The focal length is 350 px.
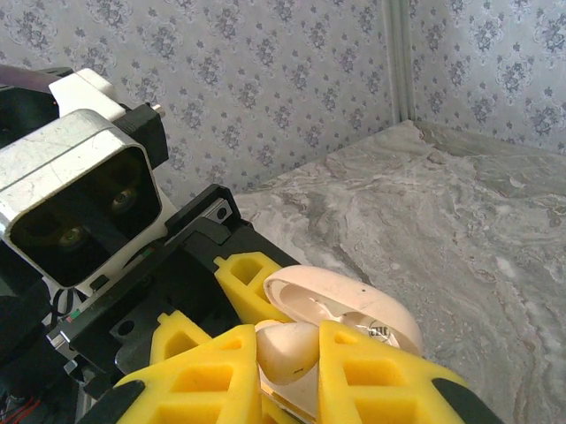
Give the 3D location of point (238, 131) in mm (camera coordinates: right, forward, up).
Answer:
(-92, 697, 164)

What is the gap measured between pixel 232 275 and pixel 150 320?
31mm

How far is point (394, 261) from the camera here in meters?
0.419

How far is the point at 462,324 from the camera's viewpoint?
12.83 inches

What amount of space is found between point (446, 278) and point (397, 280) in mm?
51

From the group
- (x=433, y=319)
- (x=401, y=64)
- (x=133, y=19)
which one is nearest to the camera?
(x=433, y=319)

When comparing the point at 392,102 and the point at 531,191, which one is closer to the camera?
the point at 531,191

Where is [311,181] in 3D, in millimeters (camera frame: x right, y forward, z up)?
(52, 655, 58)

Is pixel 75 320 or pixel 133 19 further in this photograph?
pixel 133 19

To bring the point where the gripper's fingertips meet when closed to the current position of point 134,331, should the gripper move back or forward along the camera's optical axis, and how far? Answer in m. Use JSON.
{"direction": "forward", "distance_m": 0.022}

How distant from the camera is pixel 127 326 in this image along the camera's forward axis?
0.120 meters

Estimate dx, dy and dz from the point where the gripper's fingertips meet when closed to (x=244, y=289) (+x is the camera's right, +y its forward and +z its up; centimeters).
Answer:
(-1.4, 2.2, 1.0)

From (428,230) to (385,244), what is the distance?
0.061 meters

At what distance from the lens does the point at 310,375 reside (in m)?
0.096

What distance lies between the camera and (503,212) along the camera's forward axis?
0.442 m

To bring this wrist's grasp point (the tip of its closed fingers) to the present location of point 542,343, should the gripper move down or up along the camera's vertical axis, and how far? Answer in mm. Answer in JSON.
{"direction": "down", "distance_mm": 76}

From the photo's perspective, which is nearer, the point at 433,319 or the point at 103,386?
the point at 103,386

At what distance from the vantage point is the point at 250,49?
0.646 m

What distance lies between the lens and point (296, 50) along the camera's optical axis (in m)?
0.682

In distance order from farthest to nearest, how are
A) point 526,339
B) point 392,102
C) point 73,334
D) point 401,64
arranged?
1. point 392,102
2. point 401,64
3. point 526,339
4. point 73,334

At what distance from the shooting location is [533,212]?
1.405ft

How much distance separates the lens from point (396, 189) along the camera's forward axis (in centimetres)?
55.5

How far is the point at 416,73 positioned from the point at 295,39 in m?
0.288

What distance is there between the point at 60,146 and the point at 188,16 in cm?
59.9

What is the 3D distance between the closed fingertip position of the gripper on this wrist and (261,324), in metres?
0.014

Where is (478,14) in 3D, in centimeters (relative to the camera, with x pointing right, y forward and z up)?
(33.0, 58.2, 33.8)

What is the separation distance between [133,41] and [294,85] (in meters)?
0.305
